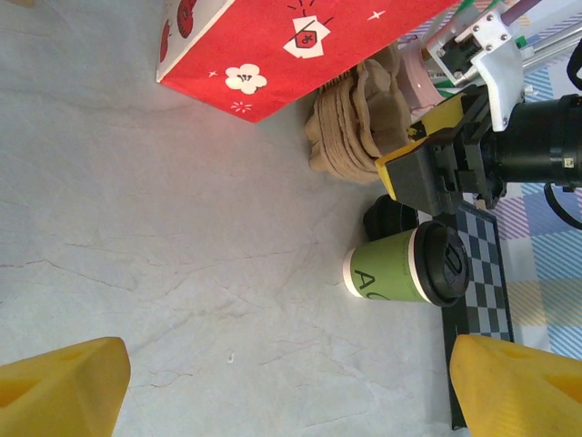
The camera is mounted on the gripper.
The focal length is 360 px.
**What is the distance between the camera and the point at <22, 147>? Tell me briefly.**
The point at <22, 147> is at a depth of 237 mm.

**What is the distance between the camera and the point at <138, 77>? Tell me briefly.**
The point at <138, 77> is at a depth of 303 mm.

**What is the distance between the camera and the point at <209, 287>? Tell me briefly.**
The point at <209, 287> is at a depth of 309 mm.

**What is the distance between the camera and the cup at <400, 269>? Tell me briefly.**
The cup at <400, 269> is at a depth of 358 mm.

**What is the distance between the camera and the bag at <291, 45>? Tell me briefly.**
The bag at <291, 45> is at a depth of 270 mm.

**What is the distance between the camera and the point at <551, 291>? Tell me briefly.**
The point at <551, 291> is at a depth of 681 mm.

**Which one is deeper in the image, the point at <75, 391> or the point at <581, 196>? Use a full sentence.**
Looking at the point at <581, 196> and the point at <75, 391>, the one further back is the point at <581, 196>.

